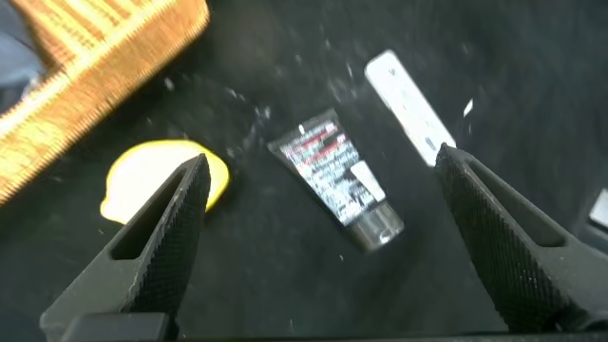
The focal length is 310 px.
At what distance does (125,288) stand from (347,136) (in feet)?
0.855

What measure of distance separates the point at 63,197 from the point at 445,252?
35.1cm

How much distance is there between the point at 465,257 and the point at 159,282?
32.7cm

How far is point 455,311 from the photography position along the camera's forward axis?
12.11 inches

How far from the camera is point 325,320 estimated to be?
0.901ft

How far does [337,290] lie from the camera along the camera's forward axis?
0.924 feet

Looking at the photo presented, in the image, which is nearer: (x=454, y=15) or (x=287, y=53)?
(x=287, y=53)

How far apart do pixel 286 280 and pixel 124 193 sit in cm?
15.0

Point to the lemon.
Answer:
(164, 177)

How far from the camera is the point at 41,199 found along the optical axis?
0.770ft

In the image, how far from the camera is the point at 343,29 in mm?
327

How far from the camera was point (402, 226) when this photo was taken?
26.0 cm

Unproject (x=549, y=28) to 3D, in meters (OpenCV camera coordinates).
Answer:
(0.337, -0.189, 0.407)

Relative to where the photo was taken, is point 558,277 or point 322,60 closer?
point 558,277

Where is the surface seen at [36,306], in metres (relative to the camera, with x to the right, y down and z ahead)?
(-0.192, 0.100, 0.224)

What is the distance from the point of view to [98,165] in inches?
9.77

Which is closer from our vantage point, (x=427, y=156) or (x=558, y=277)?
(x=558, y=277)

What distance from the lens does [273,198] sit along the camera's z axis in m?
0.280
